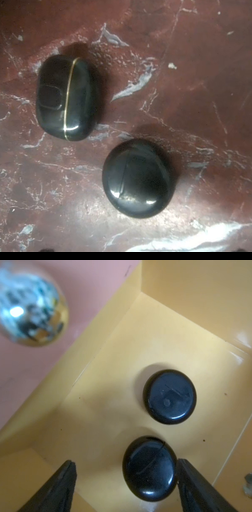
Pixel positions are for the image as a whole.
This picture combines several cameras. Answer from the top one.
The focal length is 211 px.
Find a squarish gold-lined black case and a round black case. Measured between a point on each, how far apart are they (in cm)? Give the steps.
Squarish gold-lined black case: pixel (68, 98), depth ~ 13.5 cm
Round black case: pixel (138, 178), depth ~ 13.1 cm
Gap across the image ~ 6.5 cm
Depth gap = 13.5 - 13.1 = 0.4 cm
Distance = sqrt(gap across the image**2 + depth gap**2) = sqrt(6.5**2 + 0.4**2) = 6.5 cm
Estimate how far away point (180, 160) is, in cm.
14.3
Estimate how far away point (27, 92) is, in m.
0.17
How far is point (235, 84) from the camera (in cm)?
12.7
